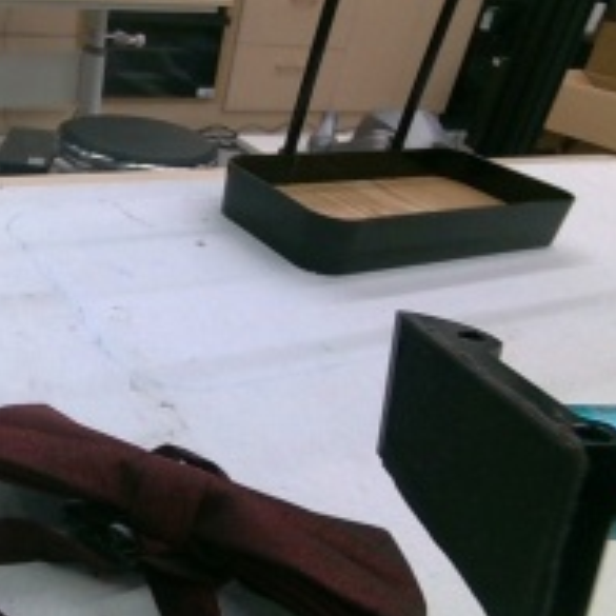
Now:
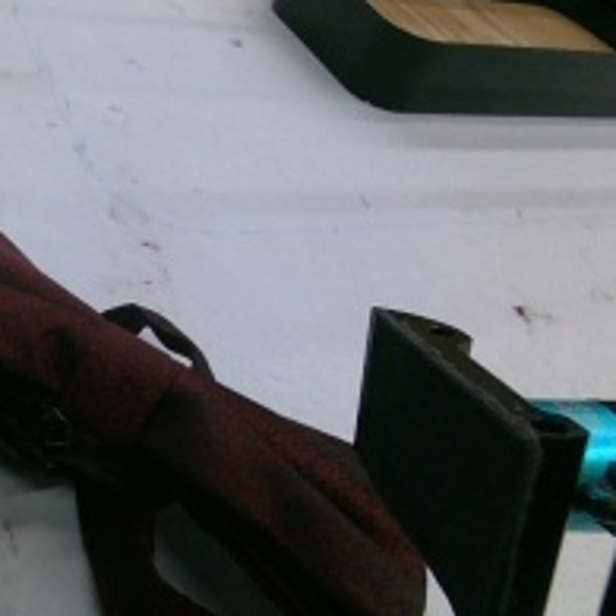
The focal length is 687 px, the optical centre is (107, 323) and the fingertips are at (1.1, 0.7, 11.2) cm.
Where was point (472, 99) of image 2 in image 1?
[395, 256]
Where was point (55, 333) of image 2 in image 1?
[119, 466]
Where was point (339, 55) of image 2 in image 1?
[282, 240]
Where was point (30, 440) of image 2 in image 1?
[110, 548]
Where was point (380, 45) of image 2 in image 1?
[311, 229]
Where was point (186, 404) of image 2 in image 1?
[221, 498]
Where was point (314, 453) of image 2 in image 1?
[320, 524]
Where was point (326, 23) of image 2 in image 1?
[266, 218]
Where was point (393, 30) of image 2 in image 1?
[316, 216]
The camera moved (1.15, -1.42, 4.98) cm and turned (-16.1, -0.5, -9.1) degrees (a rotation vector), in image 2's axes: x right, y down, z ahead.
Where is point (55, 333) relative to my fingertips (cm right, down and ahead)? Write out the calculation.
In image 1: (119, 466)
Lens distortion: small
Without the rotation = (119, 466) rotated by (16.1, 0.5, 9.1) degrees = (118, 272)
Disparity in x = 118 − 55 = 63 px
Pixels from centre = 118 − 107 = 11 px
Depth = (focal length × move right − pixels from centre × move ahead) ÷ disparity = (687 × 1.15 − 11 × 4.98) ÷ 63 = (790.05 − 54.78) ÷ 63 = 735.27 ÷ 63 = 11.7 cm
Right of the camera = (x − centre x) × depth ÷ focal length = (55 − 107) × 11.7 ÷ 687 = -0.9 cm
Down from the camera = (y − centre y) × depth ÷ focal length = (333 − 323) × 11.7 ÷ 687 = 0.2 cm
From the fingertips = (right, down, depth) − fingertips = (-0.9, 0.2, 11.7) − (1.1, 0.7, 11.2) = (-2.0, -0.5, 0.5) cm
Would the fingertips close on that exact spot? maybe
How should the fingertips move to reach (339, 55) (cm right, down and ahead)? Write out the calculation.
In image 1: (282, 240)
Lens distortion: small, but the shift is too small to rely on once the turn is undone
Depth by eye ≈ 27.5 cm
Right of the camera = (x − centre x) × depth ÷ focal length = (339 − 107) × 27.5 ÷ 687 = 9.3 cm
Down from the camera = (y − centre y) × depth ÷ focal length = (55 − 323) × 27.5 ÷ 687 = -10.7 cm
From the fingertips = (right, down, depth) − fingertips = (9.3, -10.7, 27.5) − (1.1, 0.7, 11.2) = (8.2, -11.4, 16.3) cm
Would the fingertips close on that exact spot? no
